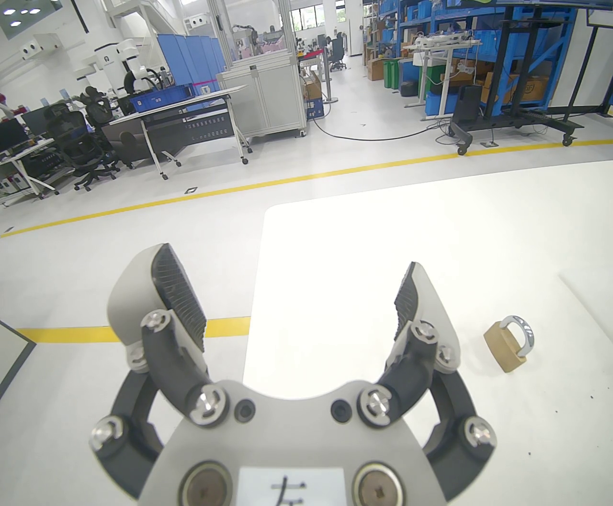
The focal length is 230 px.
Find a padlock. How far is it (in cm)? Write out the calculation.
Position in the image: (507, 345)
Opposite edges: (499, 321), (524, 361)
Apparent span = √((524 - 499)² + (361 - 321)²) = 47 px
True span ≈ 4.4 cm
Distance from the camera = focal length · true span / apparent span = 230 · 4.4 / 47 = 21.5 cm
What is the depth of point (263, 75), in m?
2.68
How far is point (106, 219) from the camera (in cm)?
230.9
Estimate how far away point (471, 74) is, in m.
2.38
